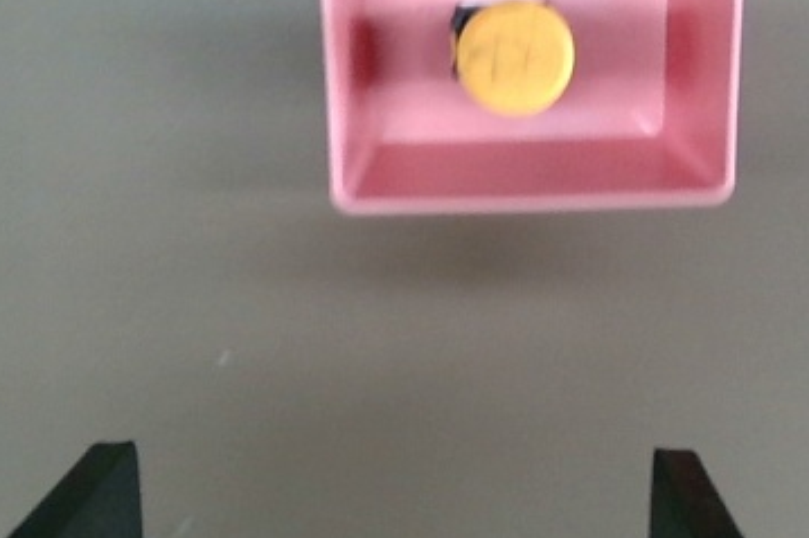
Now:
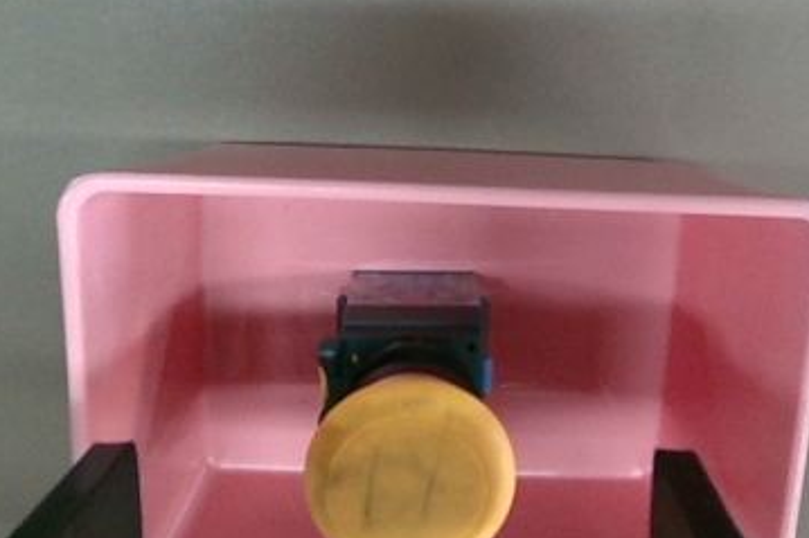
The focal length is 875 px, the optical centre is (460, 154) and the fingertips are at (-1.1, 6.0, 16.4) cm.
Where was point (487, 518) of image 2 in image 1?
[559, 76]
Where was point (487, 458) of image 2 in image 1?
[557, 38]
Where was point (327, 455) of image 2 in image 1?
[469, 40]
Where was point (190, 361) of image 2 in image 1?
[364, 63]
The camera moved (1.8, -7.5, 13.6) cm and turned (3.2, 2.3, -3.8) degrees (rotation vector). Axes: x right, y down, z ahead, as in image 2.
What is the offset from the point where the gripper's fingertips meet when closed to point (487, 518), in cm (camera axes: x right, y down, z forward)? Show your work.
Match in image 1: (559, 76)
Lens distortion: small
Corrected for the turn = (559, 76) rotated by (-3.2, -2.3, 3.8) degrees = (527, 131)
Parallax in y = 131 - 518 = -387 px
Pixels from centre = 131 - 154 = -23 px
Depth = (focal length * move down - pixels from centre * move ahead) / parallax = (875 * (-7.5) - (-23) * 13.6) / (-387) = (-6562.5 - (-312.8)) / (-387) = -6249.7 / (-387) = 16.1 cm
Right of the camera = (x - centre x) * depth / focal length = (487 - 460) * 16.1 / 875 = 0.5 cm
Down from the camera = (y - centre y) * depth / focal length = (518 - 154) * 16.1 / 875 = 6.7 cm
From the fingertips = (right, down, depth) - fingertips = (0.5, 6.7, 16.1) - (-1.1, 6.0, 16.4) = (1.6, 0.7, -0.3) cm
Between the fingers? yes
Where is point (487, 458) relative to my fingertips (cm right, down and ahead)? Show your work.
Match in image 1: (557, 38)
Lens distortion: small
Corrected for the turn = (557, 38) rotated by (-3.2, -2.3, 3.8) degrees = (527, 93)
Parallax in y = 93 - 458 = -365 px
Pixels from centre = 93 - 154 = -61 px
Depth = (focal length * move down - pixels from centre * move ahead) / parallax = (875 * (-7.5) - (-61) * 13.6) / (-365) = (-6562.5 - (-829.6)) / (-365) = -5732.9 / (-365) = 15.7 cm
Right of the camera = (x - centre x) * depth / focal length = (487 - 460) * 15.7 / 875 = 0.5 cm
Down from the camera = (y - centre y) * depth / focal length = (458 - 154) * 15.7 / 875 = 5.5 cm
From the fingertips = (right, down, depth) - fingertips = (0.5, 5.5, 15.7) - (-1.1, 6.0, 16.4) = (1.6, -0.5, -0.7) cm
Between the fingers? yes
